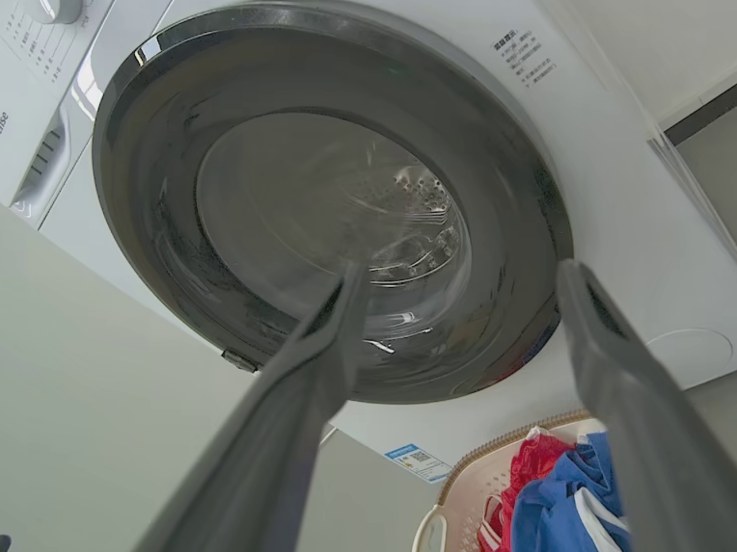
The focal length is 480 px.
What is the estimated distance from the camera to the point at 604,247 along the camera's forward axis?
455 millimetres

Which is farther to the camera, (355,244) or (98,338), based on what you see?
(98,338)

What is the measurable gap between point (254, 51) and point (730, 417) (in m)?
0.651

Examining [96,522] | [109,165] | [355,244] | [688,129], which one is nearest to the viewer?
[109,165]

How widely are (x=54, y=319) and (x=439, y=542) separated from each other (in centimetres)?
109.8

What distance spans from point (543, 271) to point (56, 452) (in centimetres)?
118.5

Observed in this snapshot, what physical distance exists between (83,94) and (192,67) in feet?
0.562

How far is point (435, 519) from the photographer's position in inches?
24.64

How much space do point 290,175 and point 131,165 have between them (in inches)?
5.78

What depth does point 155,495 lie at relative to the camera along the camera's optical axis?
1.209 metres

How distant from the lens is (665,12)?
76.6 centimetres

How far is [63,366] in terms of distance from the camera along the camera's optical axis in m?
1.253

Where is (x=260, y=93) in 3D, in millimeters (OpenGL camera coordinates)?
(-89, 153, -411)

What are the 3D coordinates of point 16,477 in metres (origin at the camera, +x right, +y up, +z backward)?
(-0.719, -0.414, -1.120)

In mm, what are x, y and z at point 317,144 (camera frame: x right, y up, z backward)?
(-51, 133, -489)

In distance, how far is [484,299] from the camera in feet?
1.615

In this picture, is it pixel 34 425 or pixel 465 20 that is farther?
pixel 34 425

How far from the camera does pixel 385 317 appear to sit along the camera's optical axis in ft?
2.057

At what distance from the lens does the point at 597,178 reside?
409mm

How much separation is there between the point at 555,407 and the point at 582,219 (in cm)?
31.3

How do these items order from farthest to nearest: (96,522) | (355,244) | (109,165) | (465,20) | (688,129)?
(96,522)
(688,129)
(355,244)
(109,165)
(465,20)

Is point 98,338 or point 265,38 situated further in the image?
point 98,338

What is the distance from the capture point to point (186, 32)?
14.79 inches
